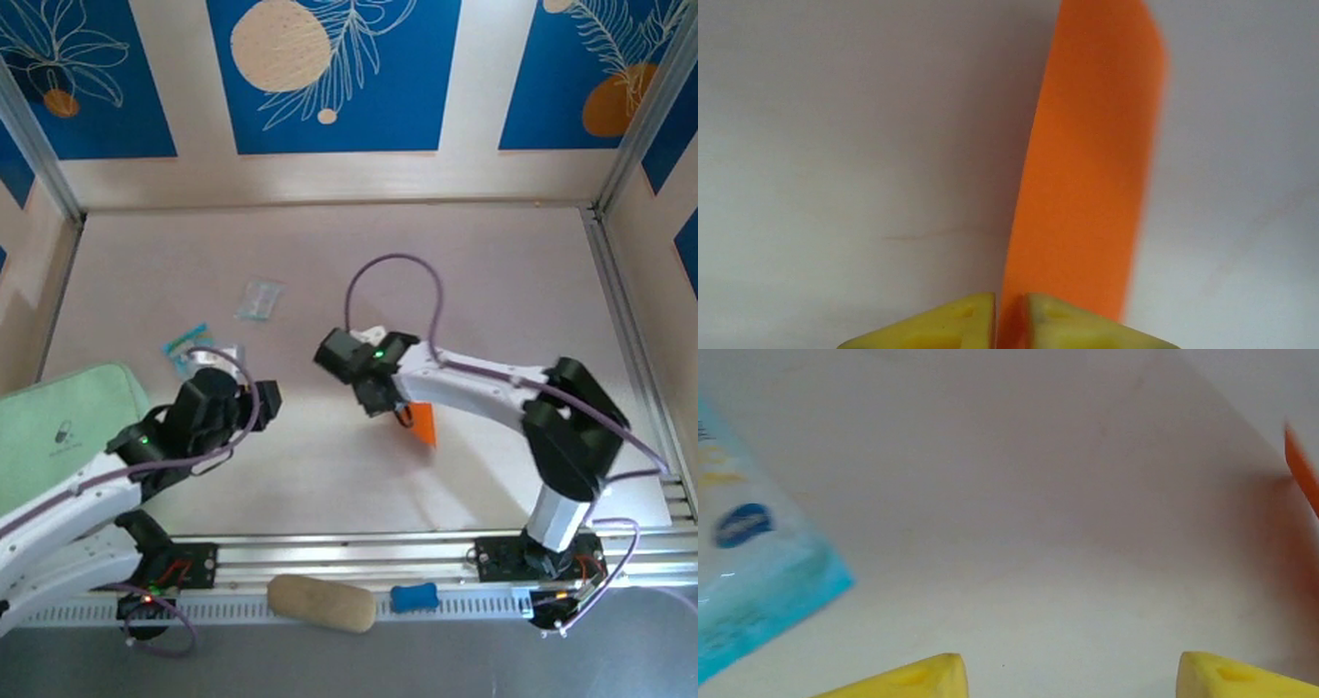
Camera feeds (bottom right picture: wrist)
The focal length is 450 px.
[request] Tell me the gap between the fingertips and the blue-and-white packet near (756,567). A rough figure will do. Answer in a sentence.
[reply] I'd put it at 164 mm.
